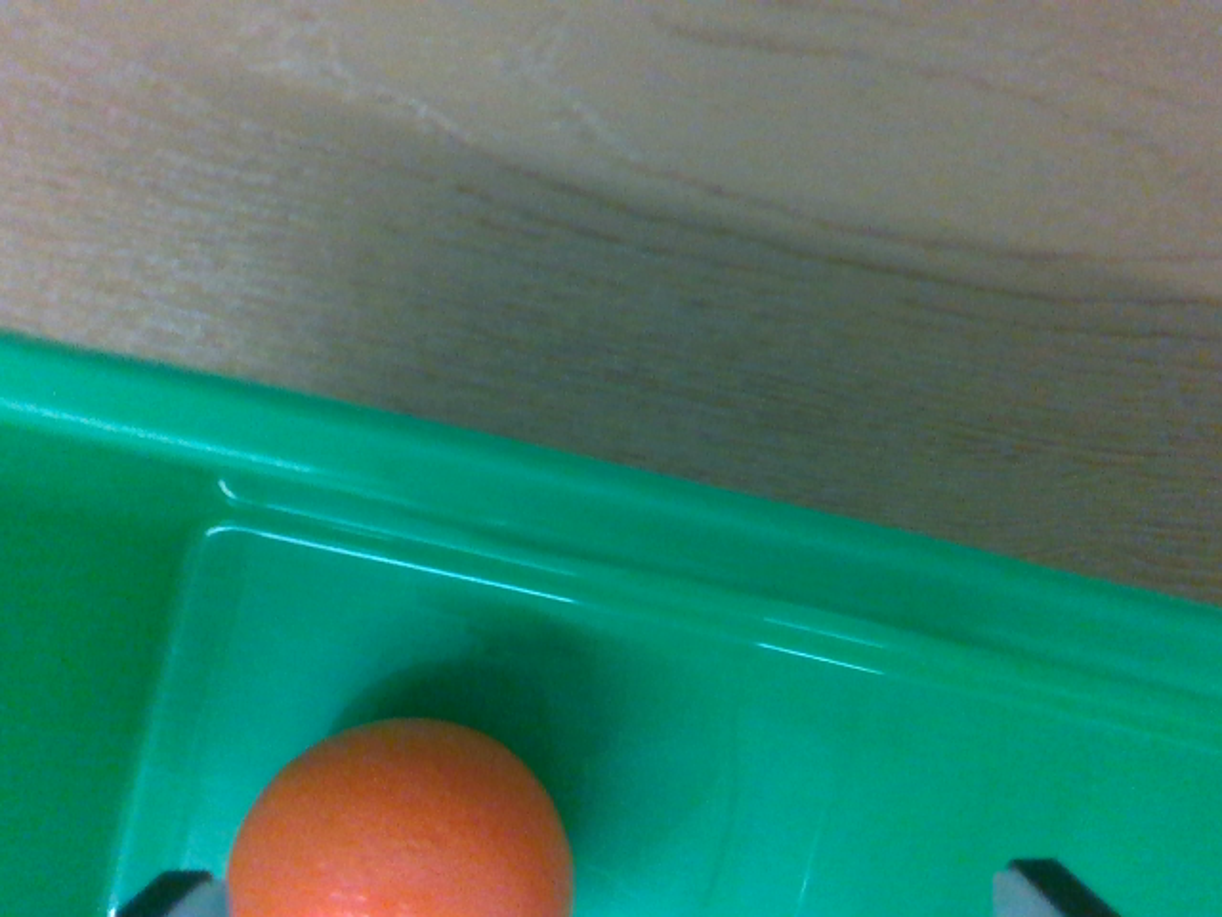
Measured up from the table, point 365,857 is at 0.071 m.
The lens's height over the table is 0.293 m.
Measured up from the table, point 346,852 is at 0.070 m.
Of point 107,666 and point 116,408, point 116,408 is higher.
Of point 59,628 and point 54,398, point 54,398 is higher.
